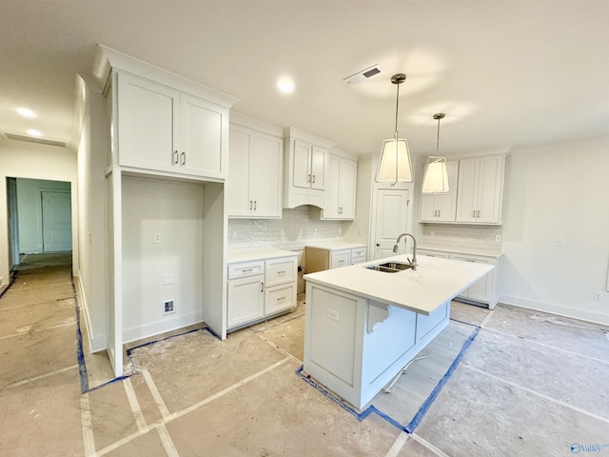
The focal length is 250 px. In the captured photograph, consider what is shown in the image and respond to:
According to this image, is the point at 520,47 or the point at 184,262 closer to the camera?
the point at 520,47

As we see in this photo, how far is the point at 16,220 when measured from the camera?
19.5ft

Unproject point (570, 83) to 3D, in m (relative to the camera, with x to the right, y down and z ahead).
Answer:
(2.25, -1.23, 2.12)

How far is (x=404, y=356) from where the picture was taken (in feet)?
7.77

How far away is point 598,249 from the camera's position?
11.5 feet

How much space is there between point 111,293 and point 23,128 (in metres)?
3.43

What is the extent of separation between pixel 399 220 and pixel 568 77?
289 cm

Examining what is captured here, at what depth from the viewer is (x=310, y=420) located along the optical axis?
1740 millimetres

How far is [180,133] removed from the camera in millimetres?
2309

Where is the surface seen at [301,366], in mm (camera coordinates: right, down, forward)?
(-31, 1286, 2340)

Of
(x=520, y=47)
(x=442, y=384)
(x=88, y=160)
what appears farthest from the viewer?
(x=88, y=160)

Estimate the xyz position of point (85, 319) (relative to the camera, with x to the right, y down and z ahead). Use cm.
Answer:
(-279, 116, 319)

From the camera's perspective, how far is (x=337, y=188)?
4500 millimetres

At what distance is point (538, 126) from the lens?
123 inches

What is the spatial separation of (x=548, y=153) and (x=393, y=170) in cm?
345

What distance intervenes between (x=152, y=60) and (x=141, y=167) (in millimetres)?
845

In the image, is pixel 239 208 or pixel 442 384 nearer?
pixel 442 384

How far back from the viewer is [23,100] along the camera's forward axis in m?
2.73

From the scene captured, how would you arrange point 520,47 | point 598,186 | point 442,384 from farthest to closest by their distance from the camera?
point 598,186 → point 442,384 → point 520,47

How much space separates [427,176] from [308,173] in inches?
67.8

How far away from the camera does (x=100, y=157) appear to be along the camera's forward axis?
2.42 meters

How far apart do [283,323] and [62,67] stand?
3304 millimetres

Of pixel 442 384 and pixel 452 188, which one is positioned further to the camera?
pixel 452 188
